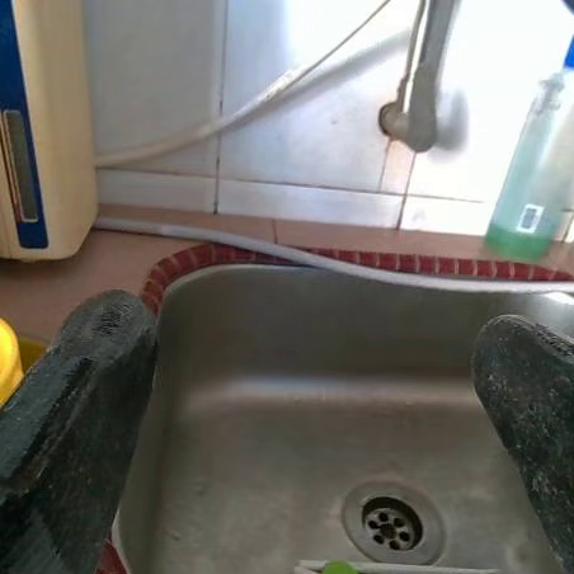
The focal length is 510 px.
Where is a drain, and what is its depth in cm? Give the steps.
Position in the image: (393, 523)
Endpoints: (344, 523), (441, 523)
Apparent size = 441 - 344 = 97 px
Physical size: about 8.5 cm
Distance from the camera = focal length * physical size / apparent size = 510 * 8.5 / 97 = 44.7 cm
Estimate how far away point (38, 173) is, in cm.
31.9
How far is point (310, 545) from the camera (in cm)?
40.2
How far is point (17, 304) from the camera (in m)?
0.334
